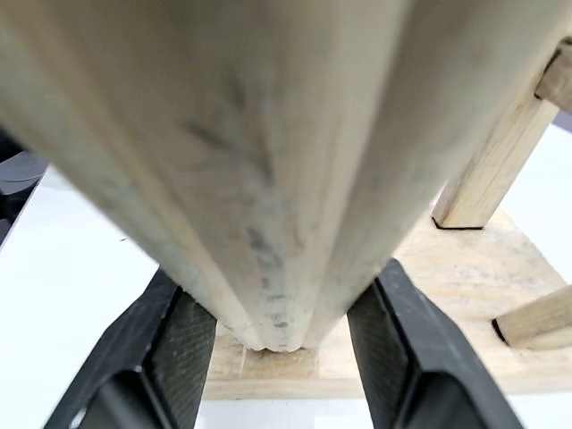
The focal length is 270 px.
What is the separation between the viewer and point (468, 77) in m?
0.032

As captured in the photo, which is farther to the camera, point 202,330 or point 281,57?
point 202,330

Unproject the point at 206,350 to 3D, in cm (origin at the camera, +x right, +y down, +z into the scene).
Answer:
(-2.1, 3.2, 7.4)

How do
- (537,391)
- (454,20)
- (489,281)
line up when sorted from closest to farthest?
1. (454,20)
2. (537,391)
3. (489,281)

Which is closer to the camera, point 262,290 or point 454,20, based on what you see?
point 454,20

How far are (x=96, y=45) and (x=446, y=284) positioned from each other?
7.20 inches

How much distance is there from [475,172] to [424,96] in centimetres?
18.0

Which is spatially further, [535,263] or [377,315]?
[535,263]

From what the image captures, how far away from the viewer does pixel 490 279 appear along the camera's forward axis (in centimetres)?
16.6

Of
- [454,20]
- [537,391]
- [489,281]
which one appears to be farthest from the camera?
[489,281]

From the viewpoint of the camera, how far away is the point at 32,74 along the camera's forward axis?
32 mm

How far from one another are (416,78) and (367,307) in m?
0.051

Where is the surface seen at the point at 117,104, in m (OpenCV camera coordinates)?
(-0.020, -0.016, 0.033)

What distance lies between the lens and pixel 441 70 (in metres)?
0.031

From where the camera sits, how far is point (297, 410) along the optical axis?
112 mm

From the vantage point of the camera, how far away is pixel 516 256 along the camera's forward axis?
0.182 meters

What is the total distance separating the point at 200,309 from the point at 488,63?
7.2cm

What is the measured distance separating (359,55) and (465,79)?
13mm

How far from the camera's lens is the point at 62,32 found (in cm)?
3.0

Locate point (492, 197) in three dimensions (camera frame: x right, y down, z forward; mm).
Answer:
(141, -23, 184)

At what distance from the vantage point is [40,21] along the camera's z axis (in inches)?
1.16

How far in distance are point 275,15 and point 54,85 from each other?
27 millimetres

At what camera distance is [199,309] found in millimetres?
70
